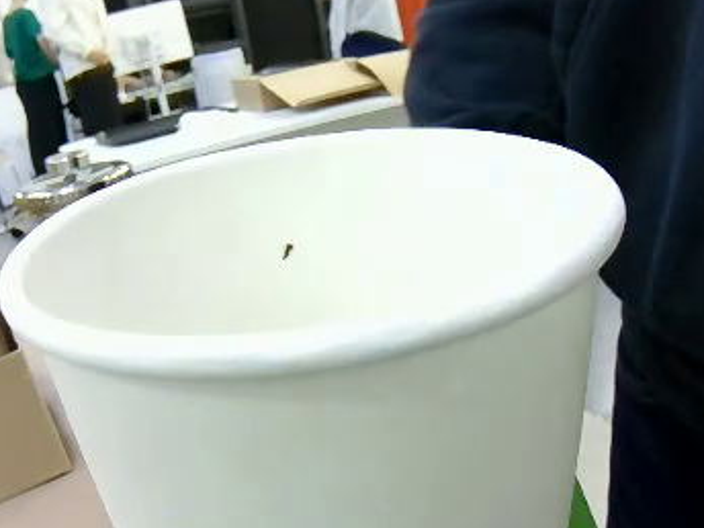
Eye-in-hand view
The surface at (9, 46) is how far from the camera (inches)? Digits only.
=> 165.5
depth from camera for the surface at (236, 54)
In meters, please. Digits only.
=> 4.730
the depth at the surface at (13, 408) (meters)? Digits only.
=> 0.423
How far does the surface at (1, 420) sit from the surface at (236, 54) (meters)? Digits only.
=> 4.585
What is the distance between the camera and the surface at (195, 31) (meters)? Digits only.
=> 6.433
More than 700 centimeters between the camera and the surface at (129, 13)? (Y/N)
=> N
